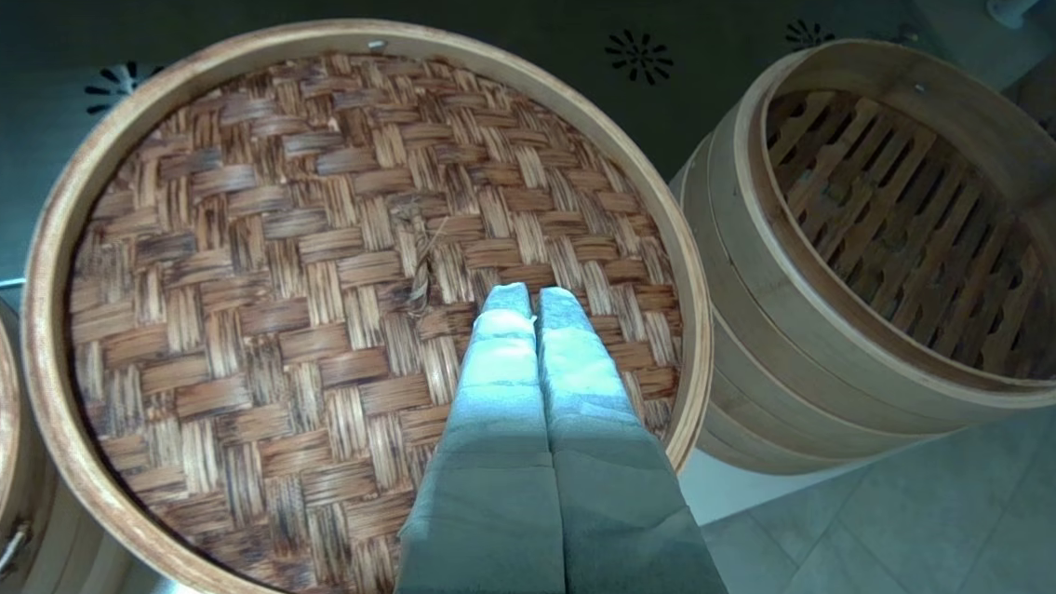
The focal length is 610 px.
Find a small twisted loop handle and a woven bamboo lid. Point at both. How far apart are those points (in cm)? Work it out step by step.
Small twisted loop handle: at (420, 264), depth: about 23.3 cm
Woven bamboo lid: at (367, 300), depth: about 23.0 cm
Difference in the image plane: about 2.4 cm
Depth difference = 23.3 - 23.0 = 0.3 cm
Distance = sqrt(difference in the image plane^2 + depth difference^2) = sqrt(2.4^2 + 0.3^2) = 2.4 cm
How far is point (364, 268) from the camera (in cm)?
23.5
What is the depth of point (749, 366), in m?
0.382
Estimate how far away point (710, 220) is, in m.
0.372
